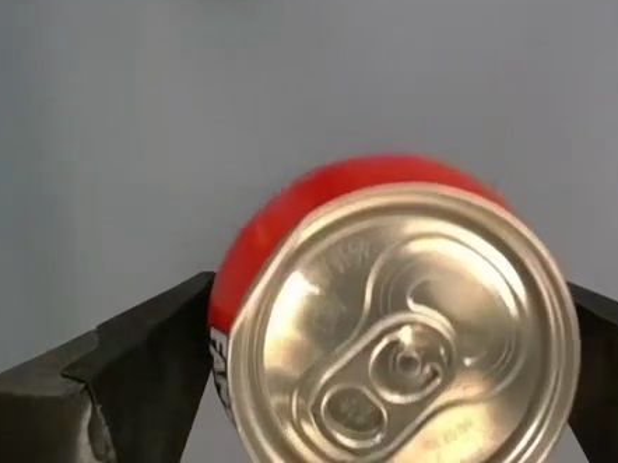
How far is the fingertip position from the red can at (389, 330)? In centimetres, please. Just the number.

3.2

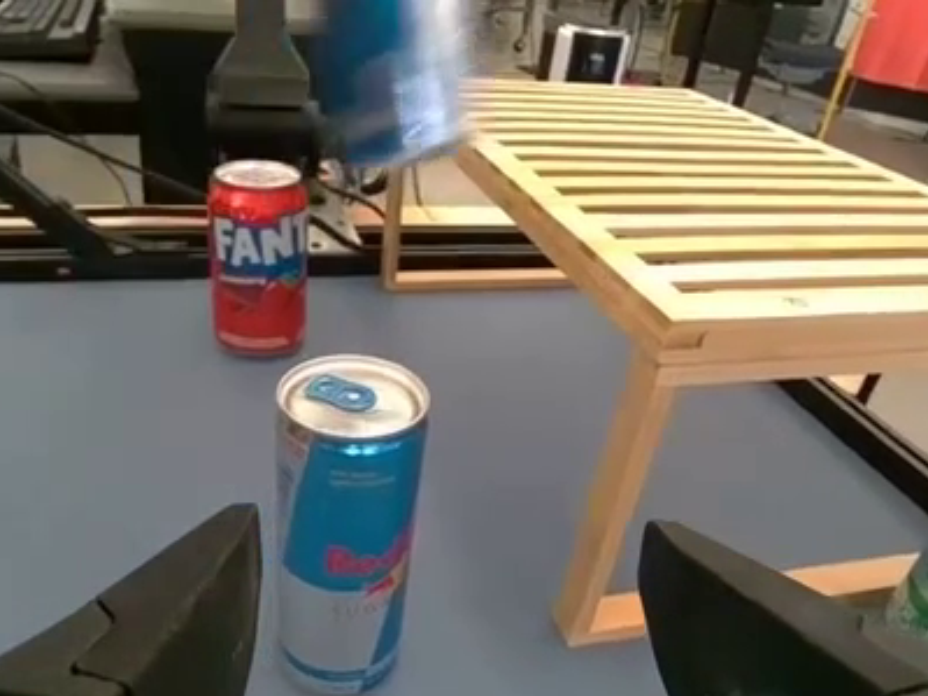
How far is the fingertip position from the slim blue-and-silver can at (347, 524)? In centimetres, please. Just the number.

15.1

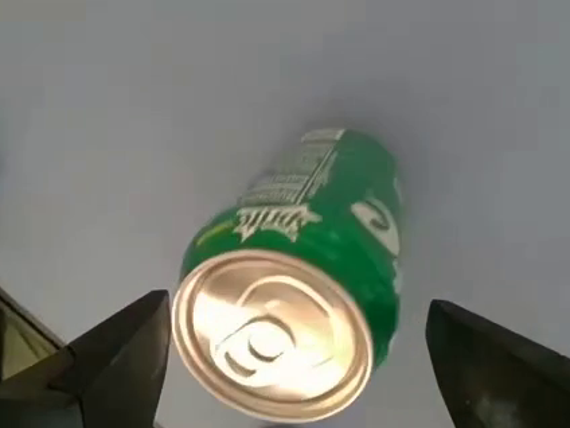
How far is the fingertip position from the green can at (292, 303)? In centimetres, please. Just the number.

2.0

